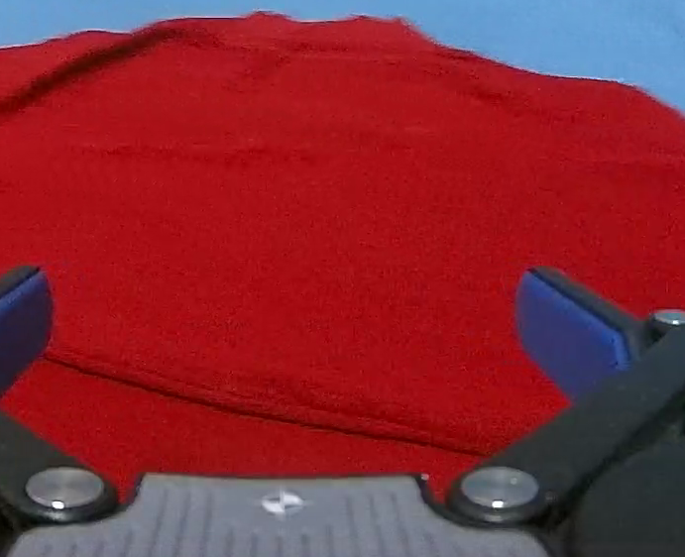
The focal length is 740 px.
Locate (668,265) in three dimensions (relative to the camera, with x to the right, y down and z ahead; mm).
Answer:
(119, 0, 254)

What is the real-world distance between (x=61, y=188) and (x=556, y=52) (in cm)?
24.2

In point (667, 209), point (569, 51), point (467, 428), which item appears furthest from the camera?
point (569, 51)

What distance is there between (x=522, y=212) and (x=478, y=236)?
2.1cm

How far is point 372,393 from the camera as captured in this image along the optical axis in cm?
22.3

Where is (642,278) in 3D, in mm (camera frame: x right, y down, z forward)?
(107, 4, 250)

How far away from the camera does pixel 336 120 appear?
0.999 ft

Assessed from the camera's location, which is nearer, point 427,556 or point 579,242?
point 427,556

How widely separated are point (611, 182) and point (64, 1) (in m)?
0.310

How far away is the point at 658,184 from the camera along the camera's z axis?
10.90 inches

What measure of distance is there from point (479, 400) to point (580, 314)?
11.6 centimetres

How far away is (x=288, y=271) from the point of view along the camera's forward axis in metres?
0.255

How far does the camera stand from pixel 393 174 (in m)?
0.284

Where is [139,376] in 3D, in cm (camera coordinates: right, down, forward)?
(-6.3, 3.3, 22.8)

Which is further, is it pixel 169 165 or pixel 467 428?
pixel 169 165

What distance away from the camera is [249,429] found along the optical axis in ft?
0.717

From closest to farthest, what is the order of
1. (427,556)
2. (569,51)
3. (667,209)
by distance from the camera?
(427,556)
(667,209)
(569,51)

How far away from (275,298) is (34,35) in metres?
0.225

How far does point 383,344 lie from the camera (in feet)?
0.774

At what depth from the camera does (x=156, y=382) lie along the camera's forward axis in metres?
0.226

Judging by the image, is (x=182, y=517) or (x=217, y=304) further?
(x=217, y=304)

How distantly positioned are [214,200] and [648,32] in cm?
25.0

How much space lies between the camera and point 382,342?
0.236 meters
